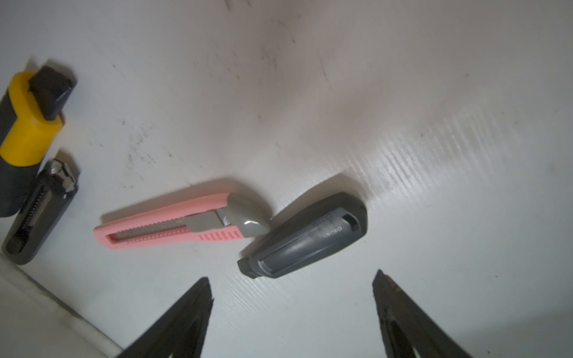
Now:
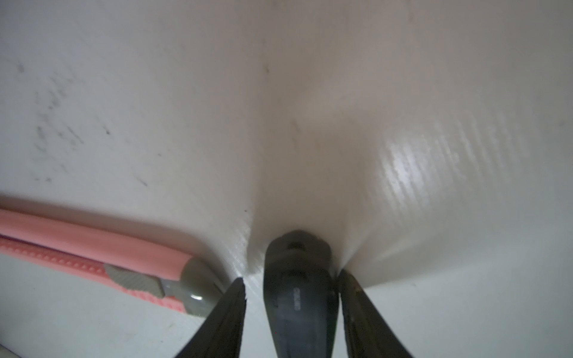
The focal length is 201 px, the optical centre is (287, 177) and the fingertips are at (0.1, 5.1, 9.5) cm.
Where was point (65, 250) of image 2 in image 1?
[152, 222]
